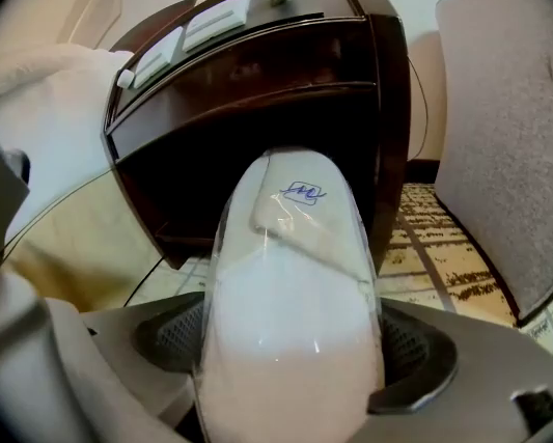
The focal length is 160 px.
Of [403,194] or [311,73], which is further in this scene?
[403,194]

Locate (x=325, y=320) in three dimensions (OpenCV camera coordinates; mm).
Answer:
(20, 41, 58)

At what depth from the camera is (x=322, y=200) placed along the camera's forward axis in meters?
0.094

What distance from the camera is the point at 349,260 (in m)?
0.072

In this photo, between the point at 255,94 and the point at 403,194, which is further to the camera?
the point at 403,194

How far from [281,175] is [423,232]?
44.6 cm

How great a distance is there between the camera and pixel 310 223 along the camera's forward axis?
0.085 m

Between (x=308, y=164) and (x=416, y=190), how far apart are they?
2.207ft

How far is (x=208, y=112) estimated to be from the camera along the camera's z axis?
0.149 metres

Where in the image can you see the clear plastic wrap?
(232, 289)

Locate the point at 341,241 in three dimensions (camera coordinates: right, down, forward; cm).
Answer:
(3.4, 1.1, 7.8)

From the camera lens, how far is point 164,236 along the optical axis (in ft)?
1.058

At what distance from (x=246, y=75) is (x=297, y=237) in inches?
6.44

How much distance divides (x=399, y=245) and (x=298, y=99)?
37.6 cm

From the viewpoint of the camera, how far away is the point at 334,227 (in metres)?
0.083

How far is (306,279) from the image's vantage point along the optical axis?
2.72 inches

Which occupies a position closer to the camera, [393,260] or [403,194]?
[393,260]

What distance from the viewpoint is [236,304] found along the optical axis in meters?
0.066
